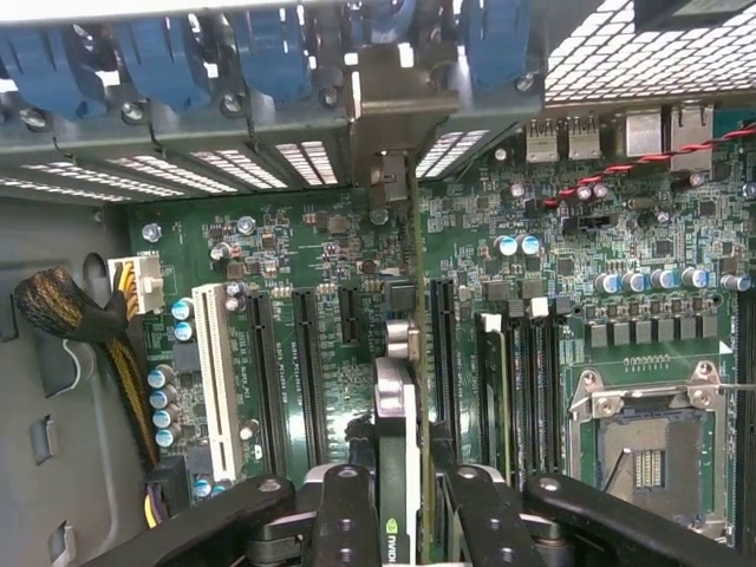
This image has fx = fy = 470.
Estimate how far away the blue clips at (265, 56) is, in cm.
8.7
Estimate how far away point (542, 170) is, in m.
0.21
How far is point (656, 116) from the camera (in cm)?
17.9
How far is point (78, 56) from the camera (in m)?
0.08
